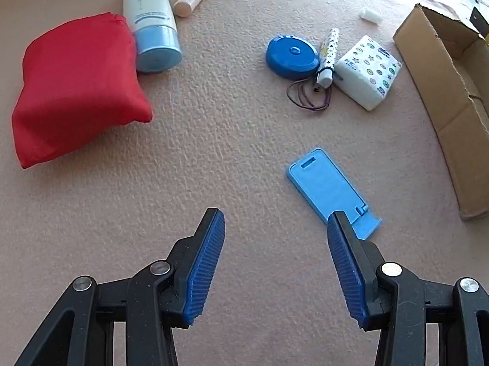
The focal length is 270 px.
Q: If a lamp at the camera lit two equally pale objects, which would get less light, the red pouch near (82, 88) or the round blue disc near (290, 56)?
1) the red pouch 2) the round blue disc
A: 2)
Q: A laser rangefinder at the camera fires one pulse that strikes both the round blue disc near (290, 56) and the red pouch near (82, 88). Does the reflection off the round blue disc near (290, 56) come back earlier?
1) no 2) yes
A: 1)
